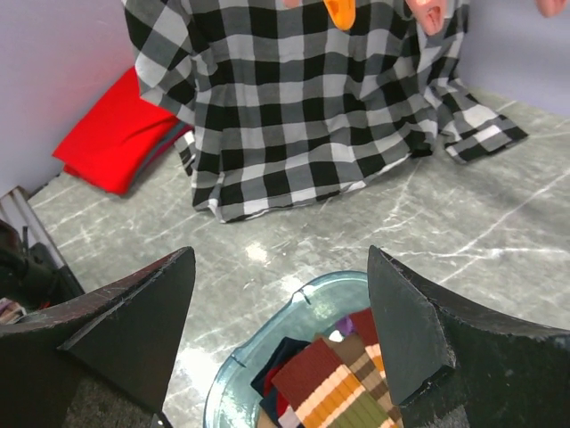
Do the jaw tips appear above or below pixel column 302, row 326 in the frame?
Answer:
above
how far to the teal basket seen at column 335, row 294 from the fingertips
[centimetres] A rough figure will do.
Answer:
26
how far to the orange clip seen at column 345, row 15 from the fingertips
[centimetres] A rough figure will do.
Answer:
18
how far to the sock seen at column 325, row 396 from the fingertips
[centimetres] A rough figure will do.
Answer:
27
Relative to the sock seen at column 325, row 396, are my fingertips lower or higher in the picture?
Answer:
higher
